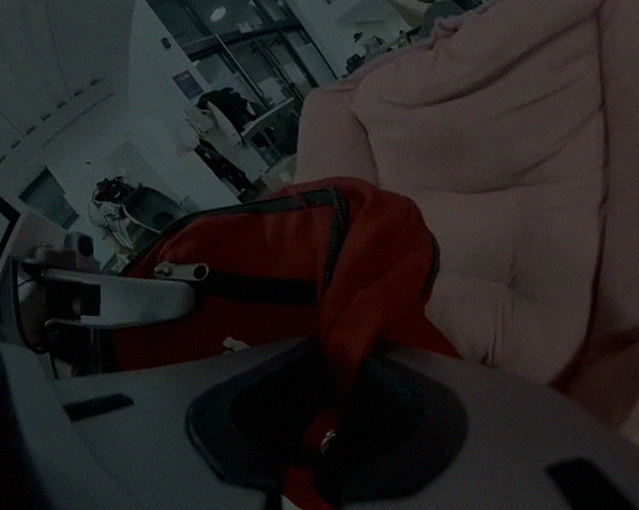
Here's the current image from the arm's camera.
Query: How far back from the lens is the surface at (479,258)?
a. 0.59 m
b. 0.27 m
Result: b
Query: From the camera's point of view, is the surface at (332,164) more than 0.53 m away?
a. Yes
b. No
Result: b
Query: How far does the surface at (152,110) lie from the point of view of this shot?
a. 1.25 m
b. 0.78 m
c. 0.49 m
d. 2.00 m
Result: d
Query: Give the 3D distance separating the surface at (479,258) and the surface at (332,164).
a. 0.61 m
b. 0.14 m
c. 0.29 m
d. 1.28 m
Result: c
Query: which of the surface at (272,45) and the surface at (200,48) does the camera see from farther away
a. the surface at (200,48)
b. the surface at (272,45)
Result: b
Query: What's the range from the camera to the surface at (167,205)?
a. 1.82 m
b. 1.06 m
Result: a
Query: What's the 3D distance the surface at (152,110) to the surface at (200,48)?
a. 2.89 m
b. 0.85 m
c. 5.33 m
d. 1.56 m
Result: d
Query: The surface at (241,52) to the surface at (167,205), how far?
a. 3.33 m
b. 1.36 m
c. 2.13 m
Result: a
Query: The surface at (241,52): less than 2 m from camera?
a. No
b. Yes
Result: a
